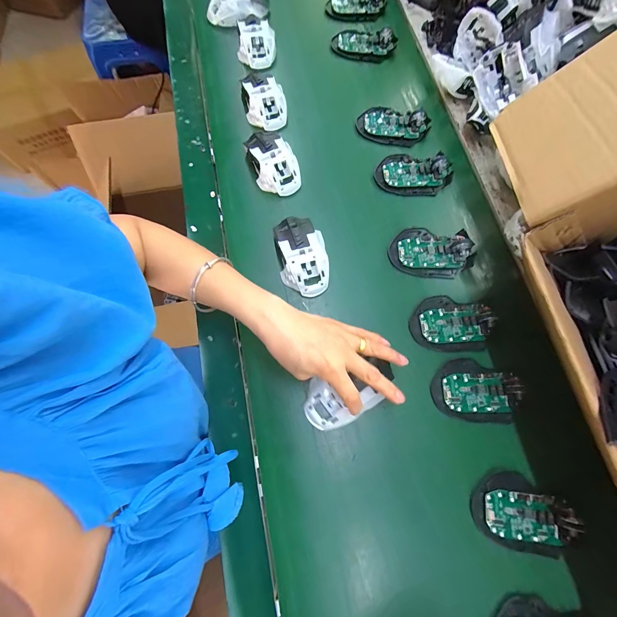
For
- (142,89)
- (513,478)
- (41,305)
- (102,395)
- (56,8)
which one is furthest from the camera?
(56,8)

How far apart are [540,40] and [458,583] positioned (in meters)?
0.711

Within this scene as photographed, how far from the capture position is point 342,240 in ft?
1.795

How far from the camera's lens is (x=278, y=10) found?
0.583 metres

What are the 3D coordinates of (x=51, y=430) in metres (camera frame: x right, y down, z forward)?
(-0.142, 0.068, 0.168)

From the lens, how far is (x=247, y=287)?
328mm

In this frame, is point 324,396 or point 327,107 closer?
point 324,396

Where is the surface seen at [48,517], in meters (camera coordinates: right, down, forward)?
(-0.134, 0.107, 0.155)

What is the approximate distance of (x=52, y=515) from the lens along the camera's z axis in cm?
15.7

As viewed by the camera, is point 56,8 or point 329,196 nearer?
point 329,196

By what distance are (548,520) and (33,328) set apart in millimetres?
490

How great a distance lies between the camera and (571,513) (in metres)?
0.321

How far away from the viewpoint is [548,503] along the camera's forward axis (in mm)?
332

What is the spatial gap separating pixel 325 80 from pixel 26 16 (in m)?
1.910

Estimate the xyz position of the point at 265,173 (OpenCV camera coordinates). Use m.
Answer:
(-0.062, -0.195, 0.438)

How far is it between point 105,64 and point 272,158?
38.38 inches

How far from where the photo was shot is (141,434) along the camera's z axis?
0.217 m

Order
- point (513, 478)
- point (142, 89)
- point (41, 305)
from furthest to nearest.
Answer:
1. point (142, 89)
2. point (513, 478)
3. point (41, 305)

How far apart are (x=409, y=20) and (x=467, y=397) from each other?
0.697 metres

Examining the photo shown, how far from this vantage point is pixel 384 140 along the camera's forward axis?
1.593 ft

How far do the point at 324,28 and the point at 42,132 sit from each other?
47.61 inches

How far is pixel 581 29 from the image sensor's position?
1.367ft

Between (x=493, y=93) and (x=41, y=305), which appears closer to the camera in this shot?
(x=41, y=305)
